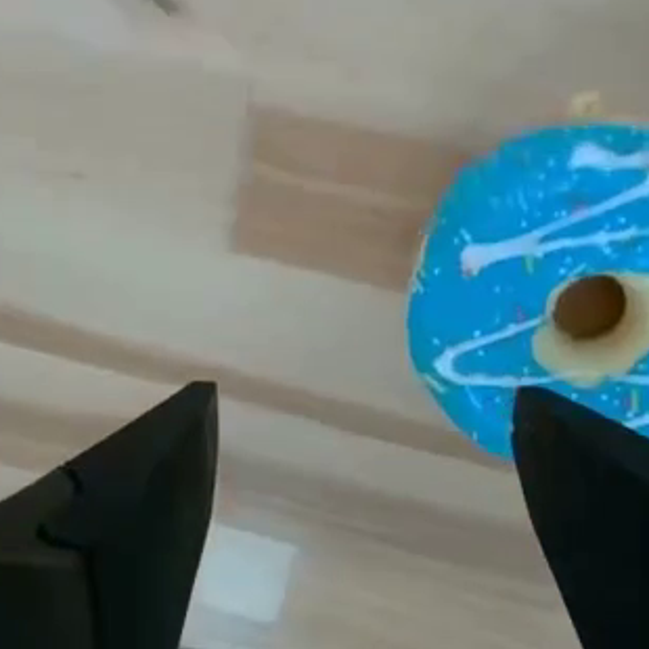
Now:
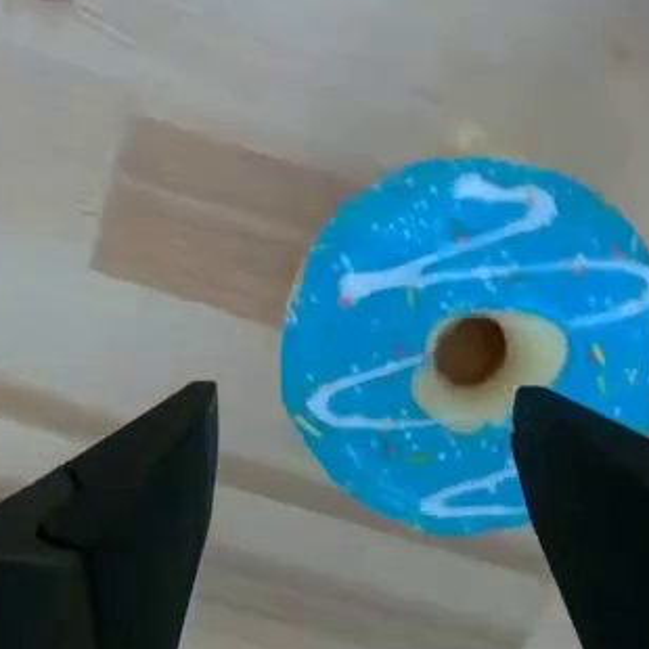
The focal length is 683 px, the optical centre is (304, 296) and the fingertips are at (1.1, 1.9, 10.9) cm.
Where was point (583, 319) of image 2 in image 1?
out of view
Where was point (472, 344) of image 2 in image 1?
[593, 300]
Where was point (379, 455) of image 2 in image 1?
[503, 408]
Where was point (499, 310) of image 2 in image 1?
[619, 272]
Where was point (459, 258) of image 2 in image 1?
[578, 226]
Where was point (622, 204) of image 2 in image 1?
out of view
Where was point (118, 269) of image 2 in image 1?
[253, 250]
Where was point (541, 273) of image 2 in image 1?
out of view
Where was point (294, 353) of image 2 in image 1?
[420, 320]
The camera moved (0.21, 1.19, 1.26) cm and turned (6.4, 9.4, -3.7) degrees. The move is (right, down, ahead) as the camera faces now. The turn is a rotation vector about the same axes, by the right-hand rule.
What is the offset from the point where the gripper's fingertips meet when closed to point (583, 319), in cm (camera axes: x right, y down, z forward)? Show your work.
In image 1: out of view, so can't triangulate
Depth ≈ 13.6 cm
Right of the camera = (x − centre x) × depth / focal length = (583 − 304) × 13.6 / 683 = 5.6 cm
Down from the camera = (y − centre y) × depth / focal length = (319 − 296) × 13.6 / 683 = 0.5 cm
From the fingertips = (right, down, depth) − fingertips = (5.6, 0.5, 13.6) − (1.1, 1.9, 10.9) = (4.5, -1.4, 2.7) cm
Is that point where the fingertips would close? no
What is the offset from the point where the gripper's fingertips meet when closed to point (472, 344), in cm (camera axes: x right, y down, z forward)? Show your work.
In image 1: (593, 300)
Lens distortion: small
Without the rotation = (593, 300) rotated by (-6.4, -9.4, 3.7) degrees = (467, 389)
Parallax in y = 389 − 344 = 45 px
Pixels from centre = 389 − 296 = 93 px
Depth = (focal length × move down − pixels from centre × move ahead) / parallax = (683 × 1.19 − 93 × 1.26) / 45 = (812.77 − 117.18) / 45 = 695.59 / 45 = 15.5 cm
Right of the camera = (x − centre x) × depth / focal length = (472 − 304) × 15.5 / 683 = 3.8 cm
Down from the camera = (y − centre y) × depth / focal length = (344 − 296) × 15.5 / 683 = 1.1 cm
From the fingertips = (right, down, depth) − fingertips = (3.8, 1.1, 15.5) − (1.1, 1.9, 10.9) = (2.7, -0.8, 4.6) cm
Is that point where the fingertips would close? no
